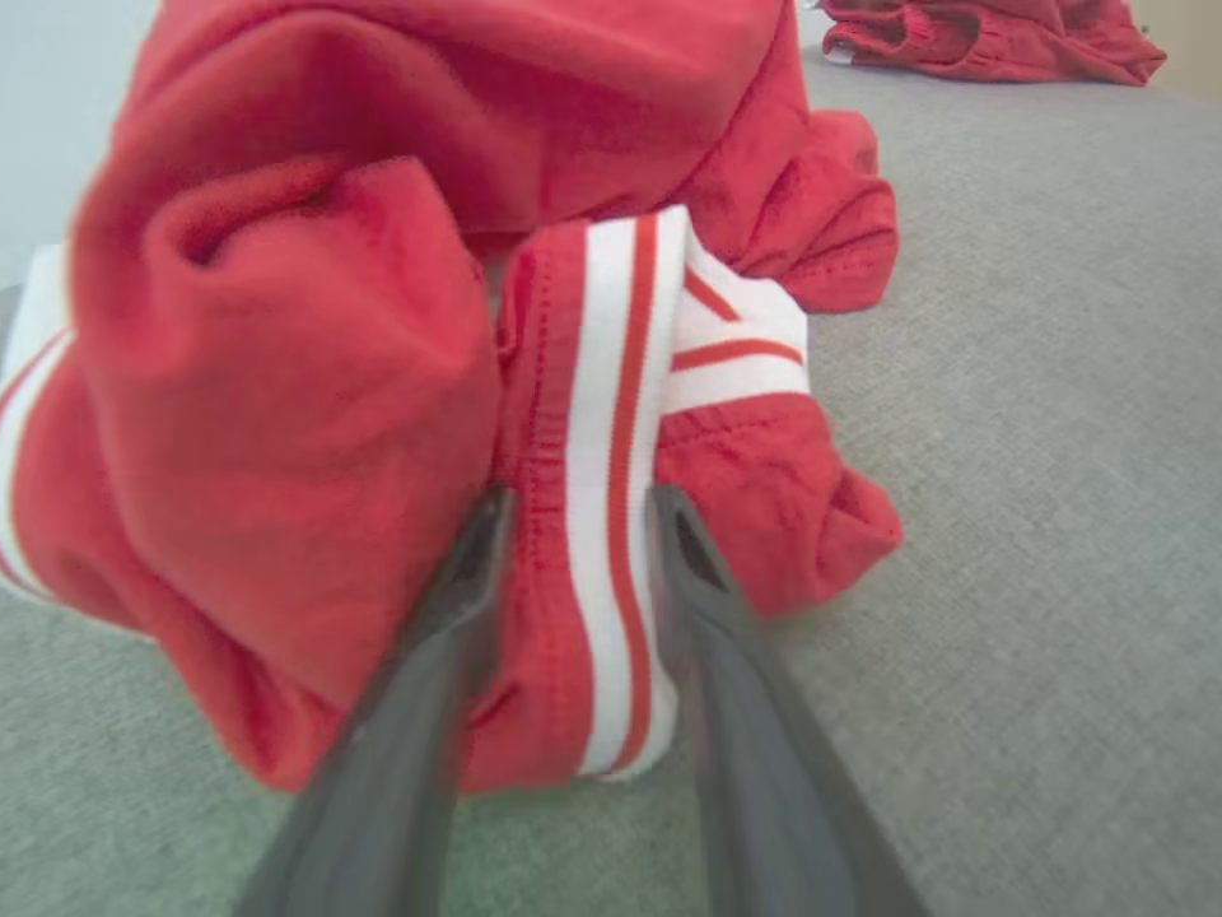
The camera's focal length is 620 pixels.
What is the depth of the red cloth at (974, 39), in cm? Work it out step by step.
Real size: about 18.4 cm
Edge pixels: (826, 36), (1150, 43)
Apparent size = sqrt((1150 - 826)^2 + (43 - 36)^2) = 324 px
Distance from the camera = focal length * real size / apparent size = 620 * 18.4 / 324 = 35.2 cm
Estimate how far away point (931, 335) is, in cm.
17.5
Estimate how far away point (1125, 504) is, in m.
0.140
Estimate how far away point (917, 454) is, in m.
0.147
